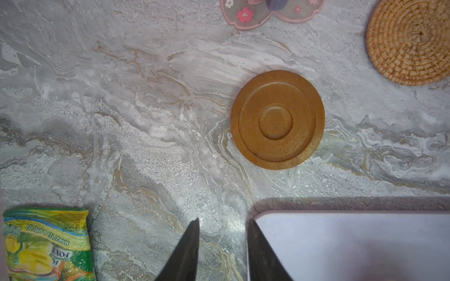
1. is the gripper right of the rattan disc near (408, 28)
Write 1 for yes and 0 for no.
0
2. TCP to the pink flower coaster near (246, 14), side/vertical/depth components?
right 0.027 meters, up 0.127 meters and forward 0.168 meters
3. gripper pushed 0.3 meters where it points... still short of the rattan disc near (408, 28)? Write 1 for yes and 0 for no.
0
